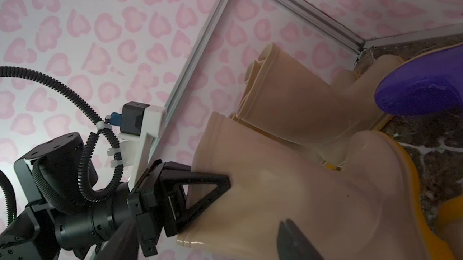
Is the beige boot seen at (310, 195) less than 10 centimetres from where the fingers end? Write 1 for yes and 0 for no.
0
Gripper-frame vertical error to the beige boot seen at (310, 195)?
12.6 centimetres down
